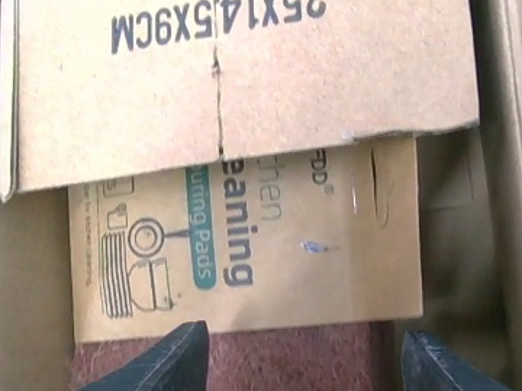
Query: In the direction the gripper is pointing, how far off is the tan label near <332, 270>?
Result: 1.0 in.
